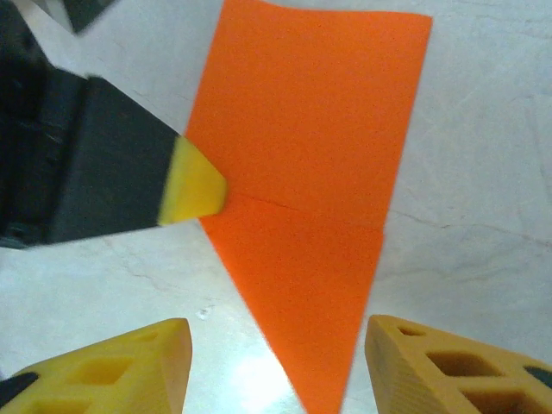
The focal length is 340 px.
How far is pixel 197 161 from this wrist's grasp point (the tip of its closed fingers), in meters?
0.075

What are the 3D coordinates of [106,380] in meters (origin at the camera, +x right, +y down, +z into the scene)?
(-0.036, 0.037, 0.073)

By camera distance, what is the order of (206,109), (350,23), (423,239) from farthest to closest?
(206,109)
(350,23)
(423,239)

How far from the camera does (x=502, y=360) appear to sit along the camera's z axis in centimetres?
6.5

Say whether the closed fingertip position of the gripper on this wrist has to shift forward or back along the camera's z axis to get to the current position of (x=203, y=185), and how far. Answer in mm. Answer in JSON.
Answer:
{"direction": "forward", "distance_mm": 48}

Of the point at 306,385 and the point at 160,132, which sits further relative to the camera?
the point at 306,385

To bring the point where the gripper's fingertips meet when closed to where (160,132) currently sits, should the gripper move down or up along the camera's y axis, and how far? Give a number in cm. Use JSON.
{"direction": "up", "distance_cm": 6.3}

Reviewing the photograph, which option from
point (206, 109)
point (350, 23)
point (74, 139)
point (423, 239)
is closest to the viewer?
point (74, 139)

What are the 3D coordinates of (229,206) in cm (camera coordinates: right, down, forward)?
(-2.3, -0.1, 18.5)

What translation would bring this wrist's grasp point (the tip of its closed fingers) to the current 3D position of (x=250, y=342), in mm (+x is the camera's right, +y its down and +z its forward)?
(-12, 33, 79)

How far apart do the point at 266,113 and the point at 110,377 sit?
0.144 m

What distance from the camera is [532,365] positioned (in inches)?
2.50

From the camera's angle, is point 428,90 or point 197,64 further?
point 197,64

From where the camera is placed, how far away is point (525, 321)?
12.2 centimetres

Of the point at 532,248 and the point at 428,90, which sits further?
the point at 428,90

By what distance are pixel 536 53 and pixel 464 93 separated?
0.089 feet

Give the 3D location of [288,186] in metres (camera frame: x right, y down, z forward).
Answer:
(0.008, -0.011, 0.171)

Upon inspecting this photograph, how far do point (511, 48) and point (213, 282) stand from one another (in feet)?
0.567

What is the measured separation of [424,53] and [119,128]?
0.131 meters

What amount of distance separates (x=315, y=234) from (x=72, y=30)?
0.463ft

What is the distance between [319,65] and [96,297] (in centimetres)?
20.3

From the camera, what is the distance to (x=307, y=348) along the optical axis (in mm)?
157

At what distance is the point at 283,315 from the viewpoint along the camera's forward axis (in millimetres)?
165

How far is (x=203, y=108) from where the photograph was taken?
7.98 inches

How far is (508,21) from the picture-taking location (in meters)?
0.136

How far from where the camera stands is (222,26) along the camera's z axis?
20.4 cm

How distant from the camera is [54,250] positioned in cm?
25.4
